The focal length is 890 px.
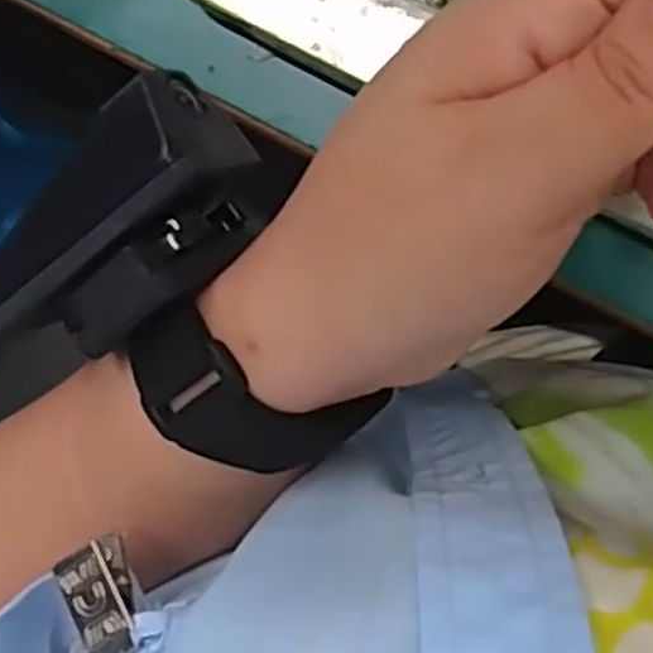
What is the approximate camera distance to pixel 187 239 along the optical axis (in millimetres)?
194

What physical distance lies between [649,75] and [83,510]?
164 mm

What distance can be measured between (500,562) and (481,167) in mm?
76

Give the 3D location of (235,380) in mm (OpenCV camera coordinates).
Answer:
(-19, 11, 193)

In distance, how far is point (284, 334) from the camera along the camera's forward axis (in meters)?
0.182

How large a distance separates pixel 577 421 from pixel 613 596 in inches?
3.77

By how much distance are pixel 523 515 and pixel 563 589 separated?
2.6cm

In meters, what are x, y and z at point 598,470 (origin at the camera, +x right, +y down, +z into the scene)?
(0.074, 0.039, 0.240)

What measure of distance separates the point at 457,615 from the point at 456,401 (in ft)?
0.416

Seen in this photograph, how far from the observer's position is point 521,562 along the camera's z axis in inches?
6.74

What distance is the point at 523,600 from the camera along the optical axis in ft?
0.532

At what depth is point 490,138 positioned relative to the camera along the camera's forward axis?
0.506 ft

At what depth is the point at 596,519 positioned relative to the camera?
21.1 cm

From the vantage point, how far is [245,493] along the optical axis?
0.730 ft

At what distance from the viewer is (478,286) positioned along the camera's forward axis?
0.161 meters

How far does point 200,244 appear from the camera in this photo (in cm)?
19.5

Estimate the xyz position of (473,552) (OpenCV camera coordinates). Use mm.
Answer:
(29, 44, 176)
